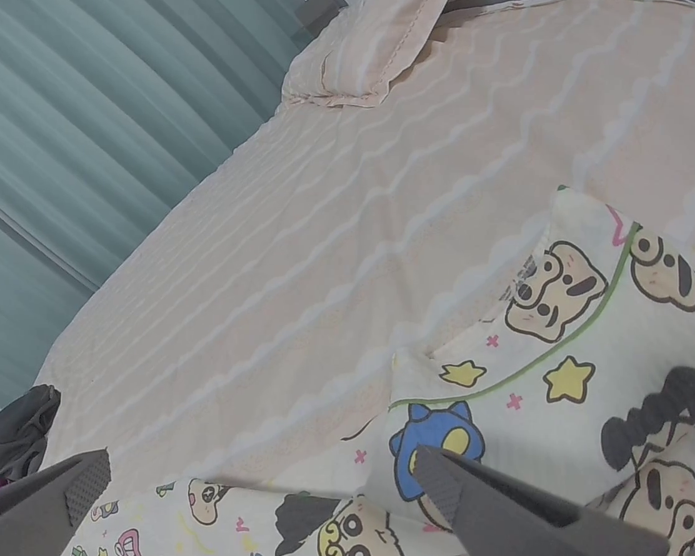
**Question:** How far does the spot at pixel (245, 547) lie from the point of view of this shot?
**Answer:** 14.0cm

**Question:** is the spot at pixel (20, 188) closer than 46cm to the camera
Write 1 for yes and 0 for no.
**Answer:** 0

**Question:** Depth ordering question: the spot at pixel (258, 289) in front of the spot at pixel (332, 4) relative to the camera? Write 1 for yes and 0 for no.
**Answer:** 1

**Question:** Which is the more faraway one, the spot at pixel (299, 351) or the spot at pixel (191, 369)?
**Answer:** the spot at pixel (191, 369)

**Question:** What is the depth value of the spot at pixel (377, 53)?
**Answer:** 52.4cm

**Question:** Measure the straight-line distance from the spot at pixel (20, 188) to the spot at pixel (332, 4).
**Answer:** 159.5cm

